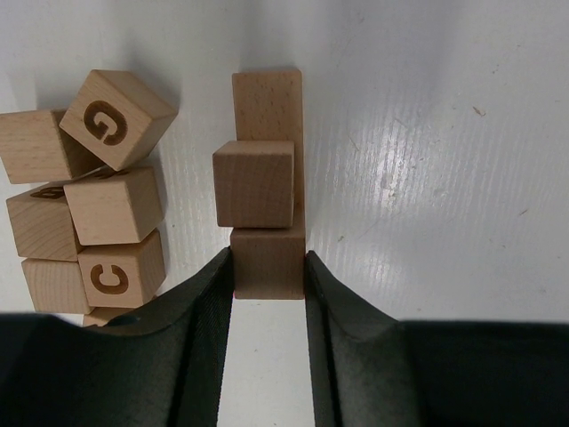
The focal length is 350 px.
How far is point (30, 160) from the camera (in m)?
0.149
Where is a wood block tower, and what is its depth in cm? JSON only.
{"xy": [254, 183], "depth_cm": 13.2}
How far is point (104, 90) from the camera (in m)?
0.138
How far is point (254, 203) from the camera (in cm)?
13.4
